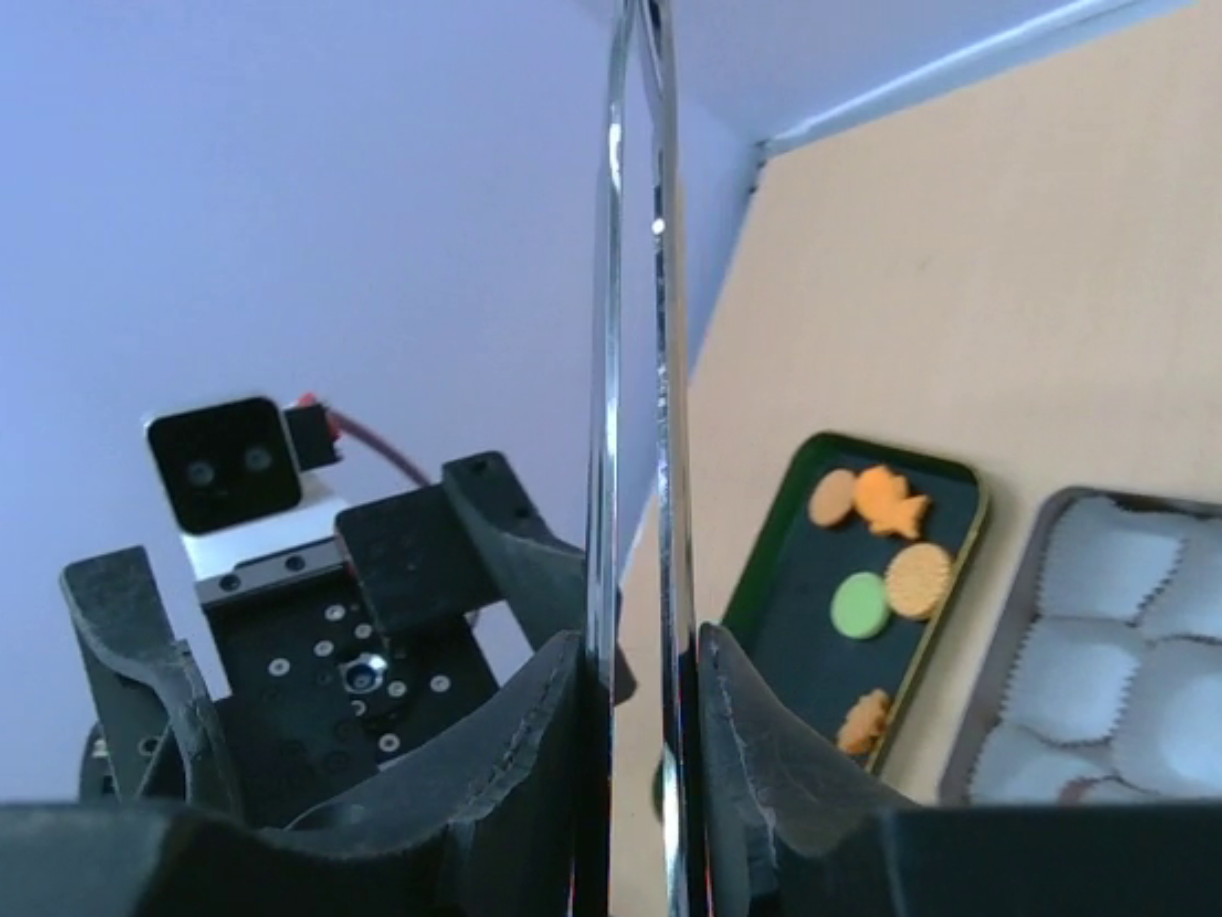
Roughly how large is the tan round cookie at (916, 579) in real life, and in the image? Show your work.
Real size ≈ 4.7 cm
Edges: (907, 618), (925, 545)
Apparent size = √((925 - 907)² + (618 - 545)²) = 75 px
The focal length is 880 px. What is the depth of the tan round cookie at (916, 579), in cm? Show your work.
Depth = focal length · real size / apparent size = 880 · 4.7 / 75 = 55.1 cm
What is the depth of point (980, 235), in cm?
60.9
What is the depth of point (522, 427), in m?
0.80
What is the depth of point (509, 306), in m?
0.78
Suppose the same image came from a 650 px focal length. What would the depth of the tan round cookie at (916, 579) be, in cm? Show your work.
Depth = focal length · real size / apparent size = 650 · 4.7 / 75 = 40.7 cm
